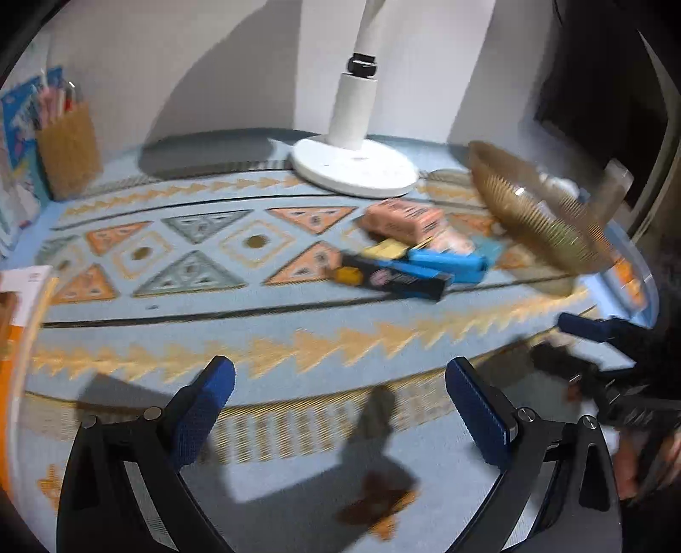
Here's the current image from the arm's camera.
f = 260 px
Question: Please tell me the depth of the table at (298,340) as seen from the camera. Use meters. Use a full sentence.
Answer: The z-distance from the camera to the table at (298,340) is 0.149 meters.

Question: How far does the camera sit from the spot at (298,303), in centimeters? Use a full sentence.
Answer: Measured from the camera, the spot at (298,303) is 16.6 centimeters away.

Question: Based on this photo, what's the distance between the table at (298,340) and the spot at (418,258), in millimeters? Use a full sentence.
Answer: The Euclidean distance from the table at (298,340) to the spot at (418,258) measures 99 millimeters.

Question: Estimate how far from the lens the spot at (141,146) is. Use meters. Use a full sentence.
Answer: From the viewpoint of this photo, the spot at (141,146) is 0.275 meters away.

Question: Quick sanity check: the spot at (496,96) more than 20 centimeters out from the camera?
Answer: Yes

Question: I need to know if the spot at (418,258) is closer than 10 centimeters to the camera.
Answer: No

